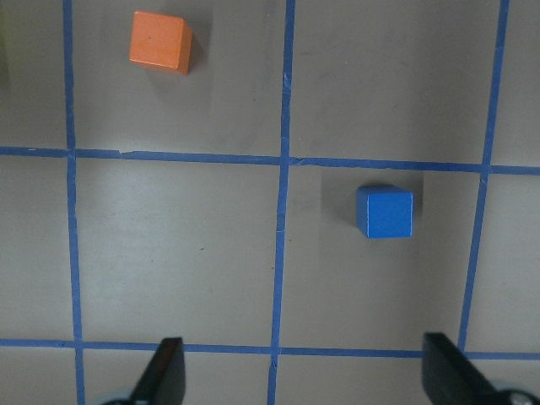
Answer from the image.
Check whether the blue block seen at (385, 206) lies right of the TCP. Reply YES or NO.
YES
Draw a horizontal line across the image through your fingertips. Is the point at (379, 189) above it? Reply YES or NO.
YES.
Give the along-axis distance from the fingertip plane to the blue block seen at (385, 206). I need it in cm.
Still 25.7 cm.
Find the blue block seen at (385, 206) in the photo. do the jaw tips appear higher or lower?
The jaw tips are lower in the photo.
